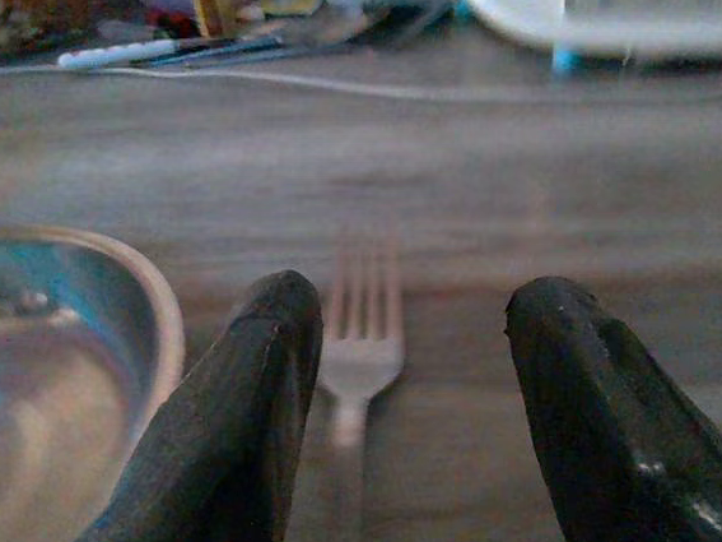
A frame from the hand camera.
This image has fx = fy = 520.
Q: Locate a fork and estimate the distance from the camera (inches).
A: <354, 350>, 5.6 in
Q: Estimate depth: pixel <566, 401>. Give it in inches. Leave out the unit.
A: 2.9
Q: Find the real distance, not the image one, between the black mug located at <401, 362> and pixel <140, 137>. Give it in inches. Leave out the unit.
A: No black mug in view
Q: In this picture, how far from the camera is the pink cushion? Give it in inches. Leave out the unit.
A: No pink cushion visible
